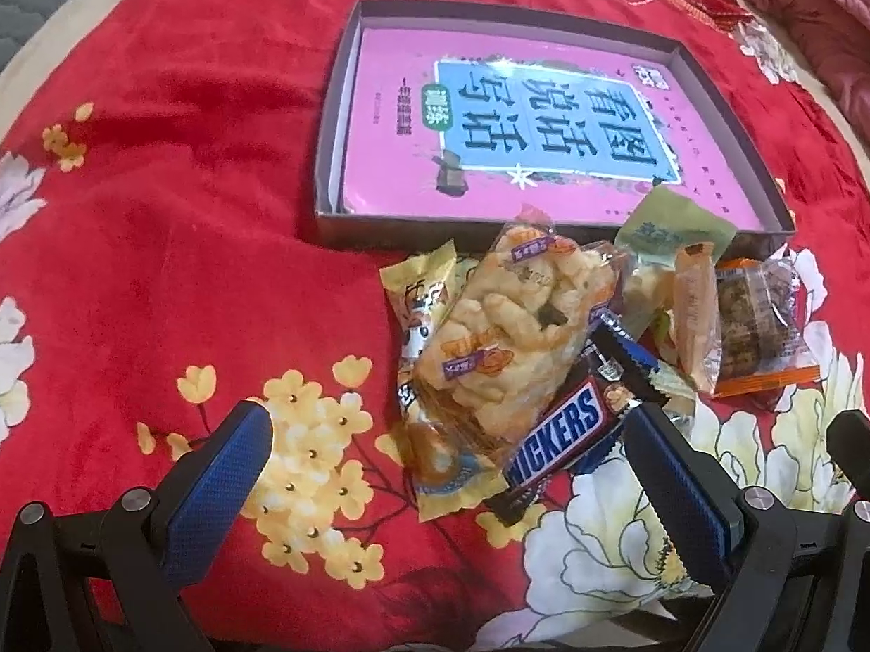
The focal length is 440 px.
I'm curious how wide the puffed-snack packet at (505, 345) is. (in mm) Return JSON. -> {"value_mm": 51}
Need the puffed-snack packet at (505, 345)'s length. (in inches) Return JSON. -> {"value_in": 3.3}
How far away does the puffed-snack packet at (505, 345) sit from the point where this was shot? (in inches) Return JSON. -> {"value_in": 6.0}
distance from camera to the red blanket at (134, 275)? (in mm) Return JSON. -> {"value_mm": 181}
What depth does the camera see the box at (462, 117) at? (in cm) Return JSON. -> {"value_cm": 26.9}
